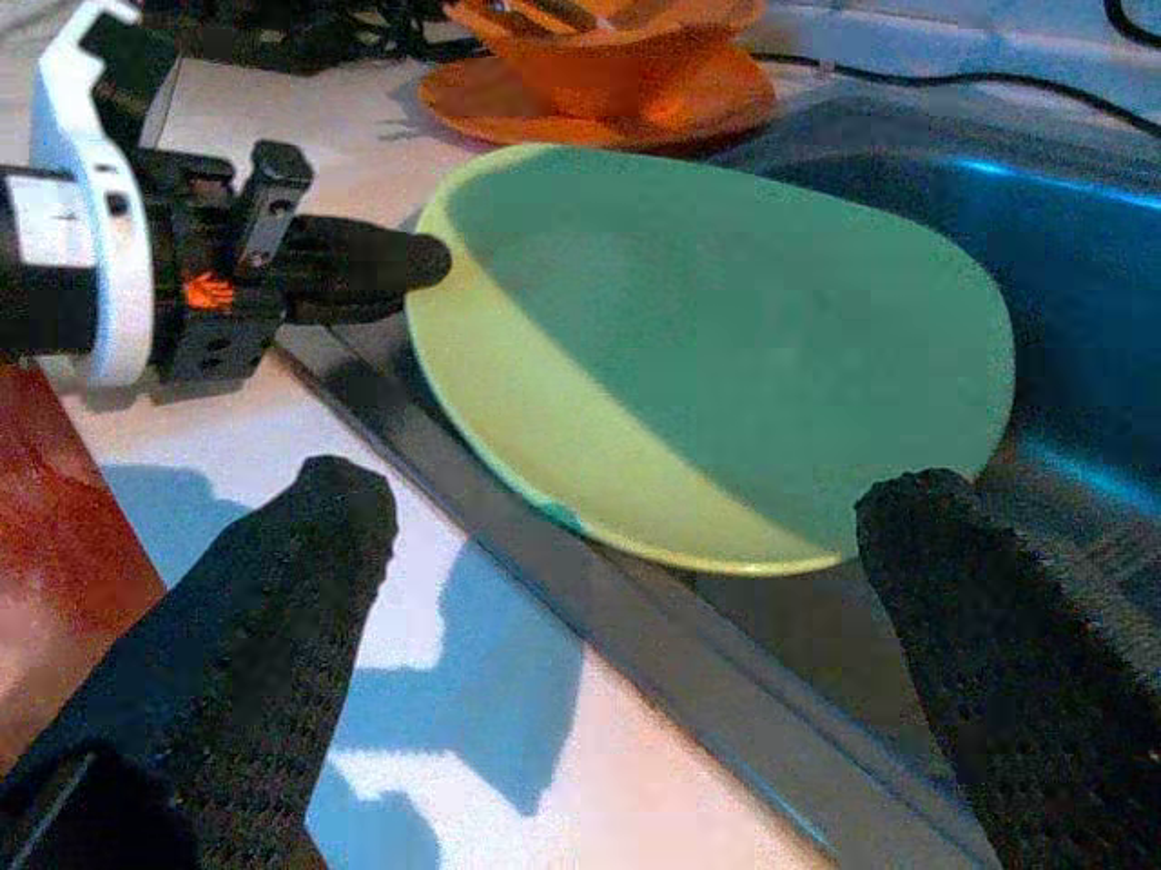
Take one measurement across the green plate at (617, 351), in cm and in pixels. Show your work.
Physical size: about 20.1 cm
Opposite edges: (408, 309), (1002, 428)
Size in pixels = sqrt((1002 - 408)^2 + (428 - 309)^2) = 606 px
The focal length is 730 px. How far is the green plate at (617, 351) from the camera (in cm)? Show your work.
Distance from the camera = focal length * physical size / size in pixels = 730 * 20.1 / 606 = 24.2 cm
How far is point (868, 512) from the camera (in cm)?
10.1
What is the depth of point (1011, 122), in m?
0.414
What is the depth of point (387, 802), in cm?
14.4
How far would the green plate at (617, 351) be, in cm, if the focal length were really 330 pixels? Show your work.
Distance from the camera = focal length * physical size / size in pixels = 330 * 20.1 / 606 = 10.9 cm
